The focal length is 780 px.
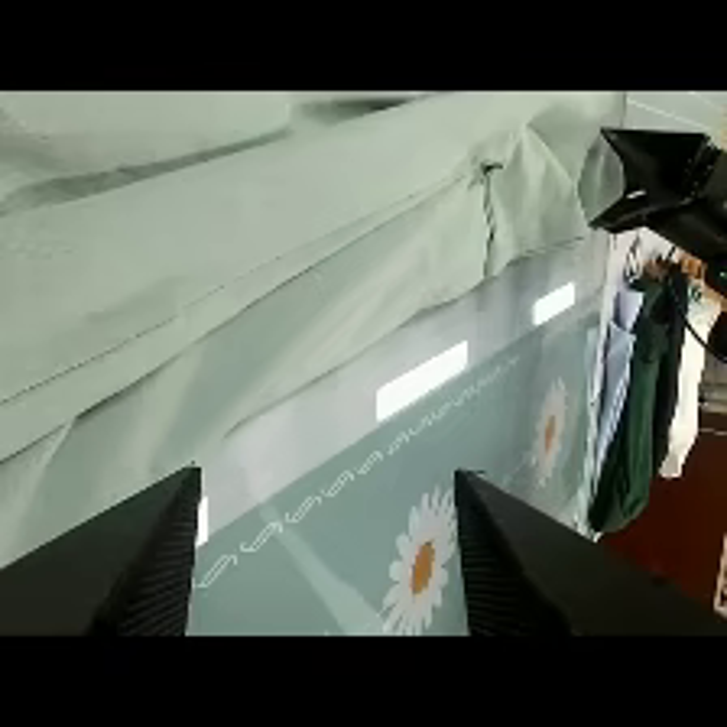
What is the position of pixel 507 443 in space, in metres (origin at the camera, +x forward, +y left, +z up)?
(0.684, -0.148, -0.059)

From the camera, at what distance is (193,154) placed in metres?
0.287

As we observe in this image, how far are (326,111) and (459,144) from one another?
15.8 cm

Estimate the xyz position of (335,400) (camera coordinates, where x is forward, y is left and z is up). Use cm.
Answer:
(40.9, 0.1, -1.3)

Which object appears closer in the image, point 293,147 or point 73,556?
point 73,556

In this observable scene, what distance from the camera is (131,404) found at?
279mm

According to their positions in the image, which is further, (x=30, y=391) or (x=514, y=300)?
(x=514, y=300)

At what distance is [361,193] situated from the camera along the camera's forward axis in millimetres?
396

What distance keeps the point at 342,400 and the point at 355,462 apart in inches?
1.72

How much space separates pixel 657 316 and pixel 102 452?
3.377 feet

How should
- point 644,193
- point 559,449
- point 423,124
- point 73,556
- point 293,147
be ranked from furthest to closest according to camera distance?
point 559,449 > point 644,193 > point 423,124 > point 293,147 > point 73,556

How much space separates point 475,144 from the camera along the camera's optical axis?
0.514 metres

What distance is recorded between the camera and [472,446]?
0.603 meters

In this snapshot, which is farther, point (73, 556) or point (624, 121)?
point (624, 121)

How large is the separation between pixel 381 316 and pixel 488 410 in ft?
0.725

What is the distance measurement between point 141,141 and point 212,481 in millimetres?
140

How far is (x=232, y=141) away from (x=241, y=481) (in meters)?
0.145

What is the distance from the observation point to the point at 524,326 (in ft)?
2.212

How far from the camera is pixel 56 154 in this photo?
236 millimetres

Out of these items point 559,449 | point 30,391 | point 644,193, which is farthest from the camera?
point 559,449

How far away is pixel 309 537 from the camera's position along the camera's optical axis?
1.334ft

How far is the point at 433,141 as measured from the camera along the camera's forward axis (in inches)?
18.02

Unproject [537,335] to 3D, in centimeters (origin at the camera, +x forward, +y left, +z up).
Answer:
(71.3, -18.1, 3.7)
